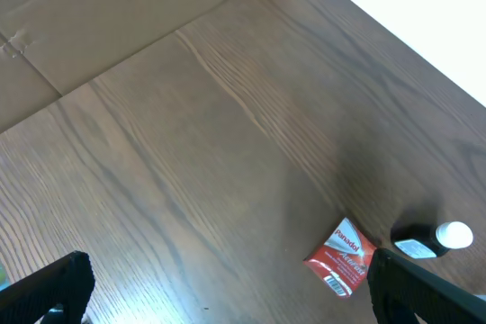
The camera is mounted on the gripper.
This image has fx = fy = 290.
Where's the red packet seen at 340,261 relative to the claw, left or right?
Right, that's it.
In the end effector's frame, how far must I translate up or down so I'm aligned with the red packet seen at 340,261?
Move the gripper 22 cm down.
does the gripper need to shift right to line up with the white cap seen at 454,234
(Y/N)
Y
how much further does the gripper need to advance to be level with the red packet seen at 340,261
23 cm forward.
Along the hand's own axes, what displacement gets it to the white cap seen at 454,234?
It's 27 cm right, 15 cm down and 20 cm forward.
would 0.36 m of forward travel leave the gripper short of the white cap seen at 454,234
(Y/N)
N
